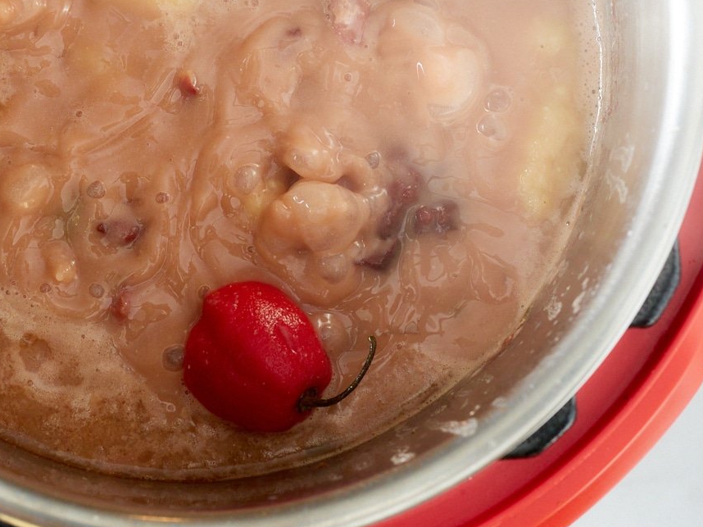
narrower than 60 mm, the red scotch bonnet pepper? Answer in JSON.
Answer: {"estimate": true}
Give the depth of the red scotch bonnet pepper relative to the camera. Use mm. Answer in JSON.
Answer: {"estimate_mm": 420}
